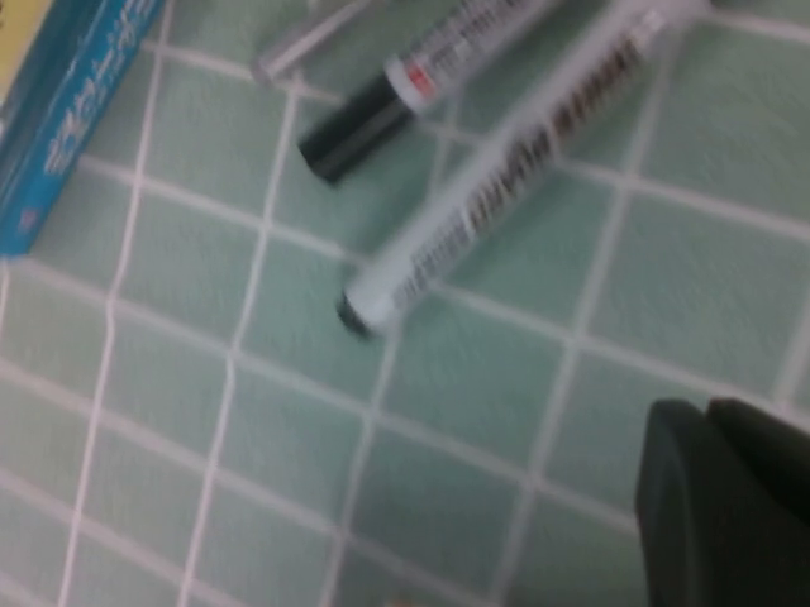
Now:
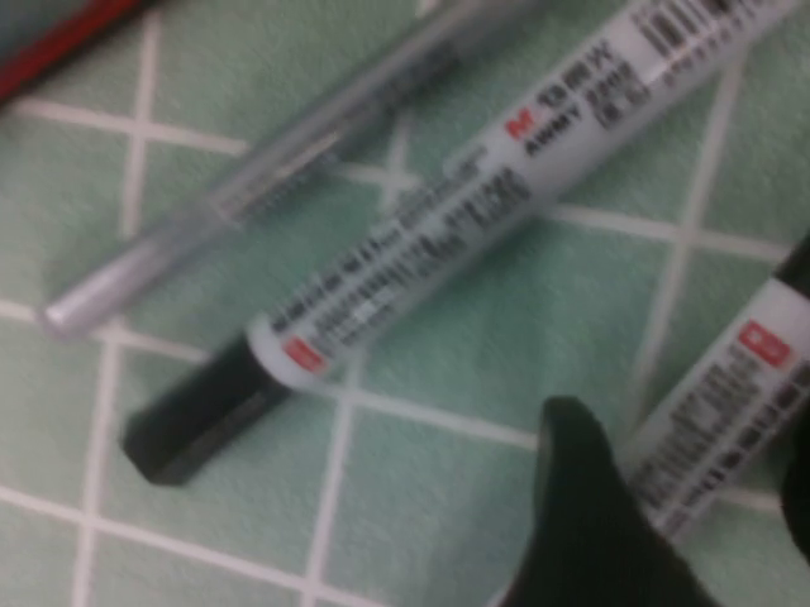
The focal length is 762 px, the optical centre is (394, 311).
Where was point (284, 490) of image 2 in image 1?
[396, 201]
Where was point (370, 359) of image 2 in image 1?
[464, 102]
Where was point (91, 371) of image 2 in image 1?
[277, 114]
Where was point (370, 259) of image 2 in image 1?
[467, 7]
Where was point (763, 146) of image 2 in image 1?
out of view
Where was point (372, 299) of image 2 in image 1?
[468, 38]
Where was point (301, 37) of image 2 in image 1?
out of view
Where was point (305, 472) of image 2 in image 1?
[412, 188]
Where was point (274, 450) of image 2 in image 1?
[392, 171]
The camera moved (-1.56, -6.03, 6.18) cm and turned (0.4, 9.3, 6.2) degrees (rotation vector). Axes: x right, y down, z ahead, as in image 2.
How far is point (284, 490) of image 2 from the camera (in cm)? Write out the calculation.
Match in image 1: (396, 201)
Lens distortion: small
Corrected for the turn = (396, 201) rotated by (-0.4, -9.3, -6.2) degrees = (260, 212)
Shift in y = 212 - 490 = -278 px
Pixels from centre = 212 - 311 = -99 px
Depth = (focal length * move down - pixels from centre * move ahead) / shift = (762 * (-6.03) - (-99) * 6.18) / (-278) = (-4594.86 - (-611.82)) / (-278) = -3983.04 / (-278) = 14.3 cm
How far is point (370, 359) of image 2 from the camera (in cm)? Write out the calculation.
Match in image 1: (464, 102)
Lens distortion: small
Corrected for the turn = (464, 102) rotated by (-0.4, -9.3, -6.2) degrees = (318, 108)
Shift in y = 108 - 359 = -251 px
Pixels from centre = 108 - 311 = -203 px
Depth = (focal length * move down - pixels from centre * move ahead) / shift = (762 * (-6.03) - (-203) * 6.18) / (-251) = (-4594.86 - (-1254.54)) / (-251) = -3340.32 / (-251) = 13.3 cm
